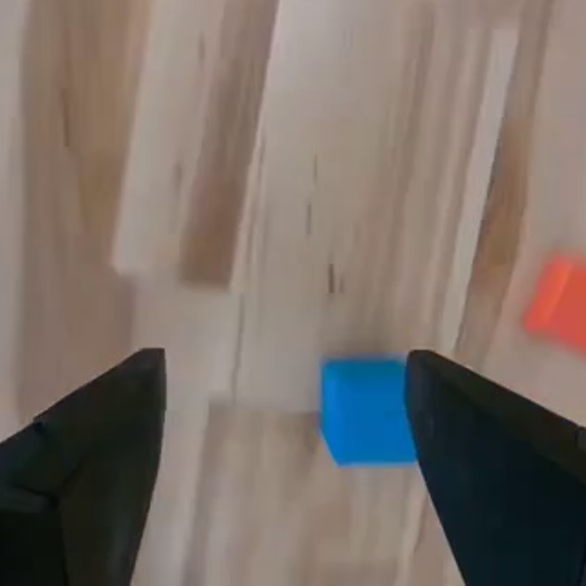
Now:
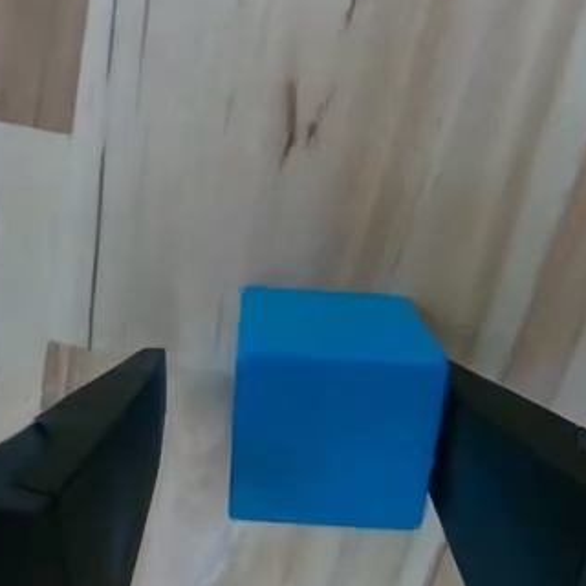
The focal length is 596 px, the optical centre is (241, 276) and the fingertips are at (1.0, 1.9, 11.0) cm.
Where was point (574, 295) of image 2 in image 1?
[476, 356]
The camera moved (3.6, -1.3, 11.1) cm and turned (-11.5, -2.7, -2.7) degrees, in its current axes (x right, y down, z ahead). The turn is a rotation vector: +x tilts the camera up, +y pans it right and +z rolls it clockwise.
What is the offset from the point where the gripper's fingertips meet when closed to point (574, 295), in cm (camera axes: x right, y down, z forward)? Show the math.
Match in image 1: (476, 356)
Lens distortion: small
Without the rotation = (476, 356) rotated by (11.5, 2.7, 2.7) degrees = (506, 248)
Disparity in x = 506 - 574 = -68 px
Pixels from centre = 506 - 241 = 265 px
Depth = (focal length * move right - pixels from centre * move ahead) / disparity = (596 * 3.6 - 265 * 11.1) / (-68) = (2145.6 - 2941.5) / (-68) = -795.9 / (-68) = 11.7 cm
Right of the camera = (x - centre x) * depth / focal length = (574 - 241) * 11.7 / 596 = 6.5 cm
Down from the camera = (y - centre y) * depth / focal length = (295 - 276) * 11.7 / 596 = 0.4 cm
Offset = (right, down, depth) - fingertips = (6.5, 0.4, 11.7) - (1.0, 1.9, 11.0) = (5.5, -1.5, 0.7) cm
Between the fingers? no
